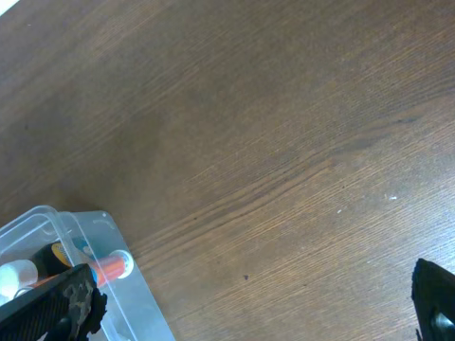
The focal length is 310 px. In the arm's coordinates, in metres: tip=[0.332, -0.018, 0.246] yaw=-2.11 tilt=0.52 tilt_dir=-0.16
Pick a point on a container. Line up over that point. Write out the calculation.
Container: pixel (134, 322)
Going straight down, the gripper lands at: (290, 211)
Gap right in the image: about -0.162 m
Gap up in the image: about -0.117 m
Image right, in the arm's axes = (cos(yaw), sin(yaw)) = (cos(-2.11), sin(-2.11)) = (-0.513, -0.858)
Image up, in the arm's axes = (-sin(yaw), cos(yaw)) = (0.858, -0.513)
Move = gap right * image right + gap up * image up = -0.162 * (-0.513, -0.858) + (-0.117) * (0.858, -0.513) = (-0.017, 0.199) m
New position = tip + move = (0.332, -0.018) + (-0.017, 0.199) = (0.315, 0.181) m
Distance to move = sqrt((-0.017)^2 + 0.199^2) = 0.200 m
Lined up already (within 0.02 m)? 0.200 >= 0.02, so no
